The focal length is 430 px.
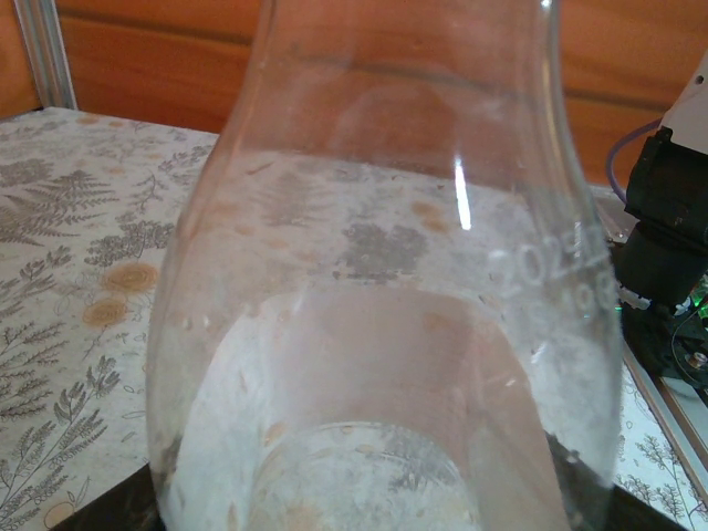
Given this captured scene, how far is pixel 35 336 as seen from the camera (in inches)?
10.68

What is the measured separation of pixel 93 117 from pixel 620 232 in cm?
72.3

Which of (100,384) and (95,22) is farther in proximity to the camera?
(95,22)

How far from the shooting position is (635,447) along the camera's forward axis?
26.4 centimetres

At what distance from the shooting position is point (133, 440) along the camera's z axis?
0.22 m

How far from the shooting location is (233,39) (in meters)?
0.60

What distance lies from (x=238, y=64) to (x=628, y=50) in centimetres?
53.0

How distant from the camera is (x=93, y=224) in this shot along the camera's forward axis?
38.7 centimetres

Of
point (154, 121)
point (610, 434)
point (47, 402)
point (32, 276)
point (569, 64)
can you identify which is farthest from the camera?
point (154, 121)

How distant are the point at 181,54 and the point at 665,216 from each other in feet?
2.05

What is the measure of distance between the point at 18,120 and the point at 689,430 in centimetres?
78.9

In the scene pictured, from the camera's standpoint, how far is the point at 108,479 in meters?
0.21

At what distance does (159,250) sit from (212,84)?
0.37 m

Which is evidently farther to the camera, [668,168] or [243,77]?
[243,77]

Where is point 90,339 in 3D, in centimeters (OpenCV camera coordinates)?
(-17.1, 4.8, 27.6)

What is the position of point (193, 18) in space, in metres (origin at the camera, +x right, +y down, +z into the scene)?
(-0.223, -0.340, 0.590)

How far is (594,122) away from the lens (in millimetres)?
616

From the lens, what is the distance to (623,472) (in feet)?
0.81

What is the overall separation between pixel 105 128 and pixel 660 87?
763 mm

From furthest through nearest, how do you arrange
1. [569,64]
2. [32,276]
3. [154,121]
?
[154,121] > [569,64] > [32,276]

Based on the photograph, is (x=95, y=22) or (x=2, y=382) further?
(x=95, y=22)

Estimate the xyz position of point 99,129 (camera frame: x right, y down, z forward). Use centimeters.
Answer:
(-34.7, -18.3, 58.0)

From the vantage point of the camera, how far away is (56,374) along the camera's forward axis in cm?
25.1
